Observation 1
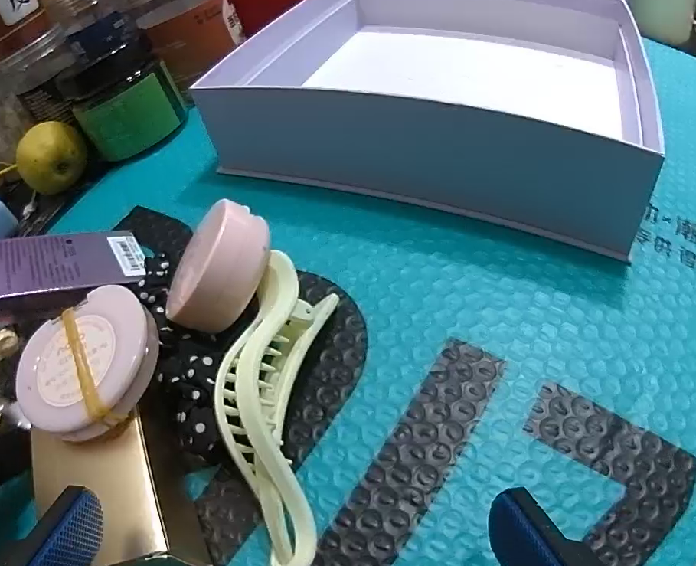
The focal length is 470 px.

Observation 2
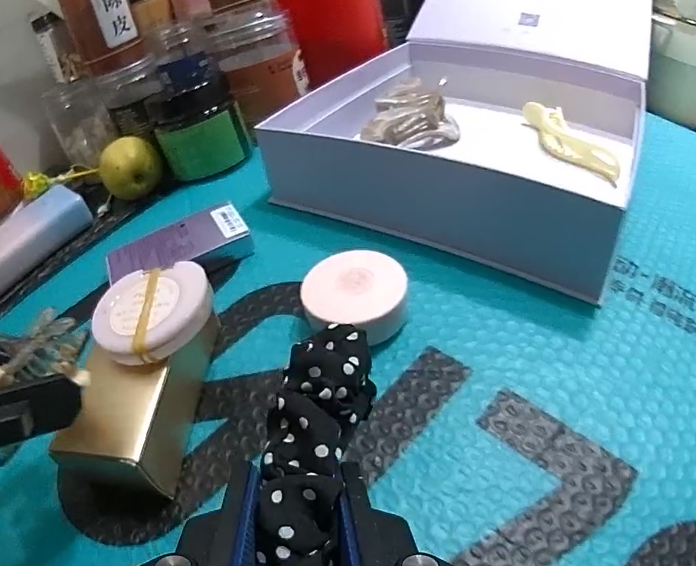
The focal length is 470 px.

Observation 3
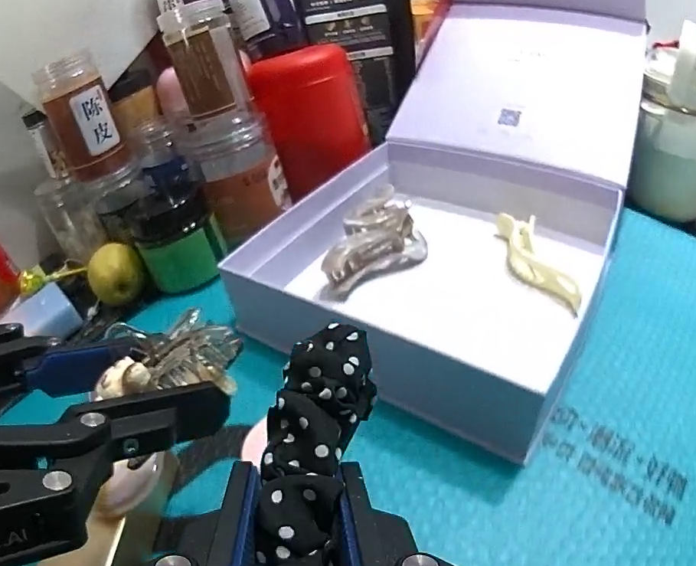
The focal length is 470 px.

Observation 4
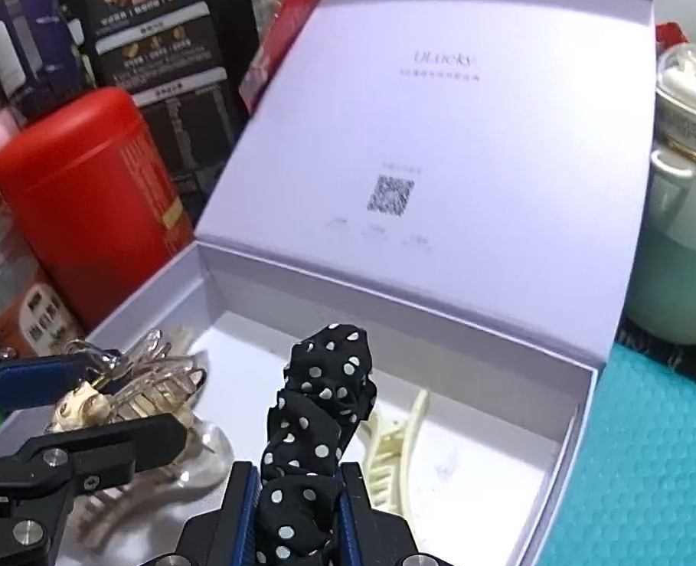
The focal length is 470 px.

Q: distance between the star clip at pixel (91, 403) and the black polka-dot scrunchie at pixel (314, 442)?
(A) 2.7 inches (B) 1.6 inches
A

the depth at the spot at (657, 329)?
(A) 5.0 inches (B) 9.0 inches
B

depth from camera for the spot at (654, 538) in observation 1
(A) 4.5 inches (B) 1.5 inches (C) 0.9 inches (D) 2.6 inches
A

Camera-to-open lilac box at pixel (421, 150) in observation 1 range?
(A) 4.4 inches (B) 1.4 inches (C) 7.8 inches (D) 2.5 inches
C

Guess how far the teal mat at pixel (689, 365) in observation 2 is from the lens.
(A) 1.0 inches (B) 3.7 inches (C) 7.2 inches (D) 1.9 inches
C

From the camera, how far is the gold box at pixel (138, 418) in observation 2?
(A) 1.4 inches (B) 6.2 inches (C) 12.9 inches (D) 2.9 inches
B

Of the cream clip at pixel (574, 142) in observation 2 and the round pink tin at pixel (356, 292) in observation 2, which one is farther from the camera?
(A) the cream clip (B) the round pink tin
A

